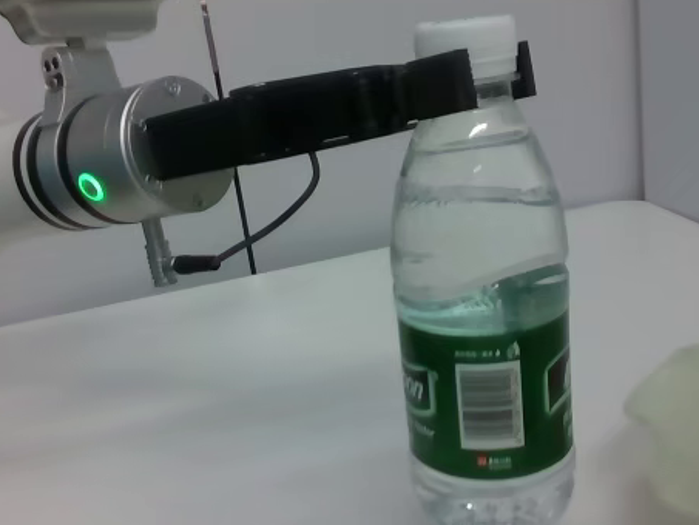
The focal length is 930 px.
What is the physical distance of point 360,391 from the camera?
0.559 meters

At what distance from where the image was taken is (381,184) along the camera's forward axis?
2.651 feet

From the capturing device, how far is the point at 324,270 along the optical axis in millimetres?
768

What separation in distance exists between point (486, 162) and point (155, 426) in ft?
1.054

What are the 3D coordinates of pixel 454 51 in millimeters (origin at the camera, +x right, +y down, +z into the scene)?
(32, -65, 290)

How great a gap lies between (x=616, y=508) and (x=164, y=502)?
0.220 meters

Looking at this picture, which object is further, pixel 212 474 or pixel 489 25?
pixel 212 474

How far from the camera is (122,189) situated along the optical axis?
35.6 centimetres

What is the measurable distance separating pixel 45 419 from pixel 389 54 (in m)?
0.395

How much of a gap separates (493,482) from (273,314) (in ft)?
1.255

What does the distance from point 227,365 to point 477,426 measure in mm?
320

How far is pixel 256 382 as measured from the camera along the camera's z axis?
0.590 metres

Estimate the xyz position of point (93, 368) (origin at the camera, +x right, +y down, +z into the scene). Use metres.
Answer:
(-0.175, 0.072, 0.642)

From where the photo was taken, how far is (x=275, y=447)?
1.673 ft

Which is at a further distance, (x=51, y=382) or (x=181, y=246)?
(x=181, y=246)

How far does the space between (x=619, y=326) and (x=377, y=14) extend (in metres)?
0.325

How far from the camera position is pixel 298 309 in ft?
2.279

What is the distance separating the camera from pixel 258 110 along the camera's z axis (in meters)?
0.314

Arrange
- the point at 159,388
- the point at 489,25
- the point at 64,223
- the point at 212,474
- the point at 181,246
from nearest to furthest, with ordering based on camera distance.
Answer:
the point at 489,25
the point at 64,223
the point at 212,474
the point at 159,388
the point at 181,246

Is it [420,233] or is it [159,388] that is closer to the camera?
[420,233]

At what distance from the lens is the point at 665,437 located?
15.49 inches

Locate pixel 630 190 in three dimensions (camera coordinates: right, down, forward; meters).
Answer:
(0.255, -0.065, 0.848)

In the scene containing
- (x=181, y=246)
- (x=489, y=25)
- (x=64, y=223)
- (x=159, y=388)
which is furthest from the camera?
(x=181, y=246)
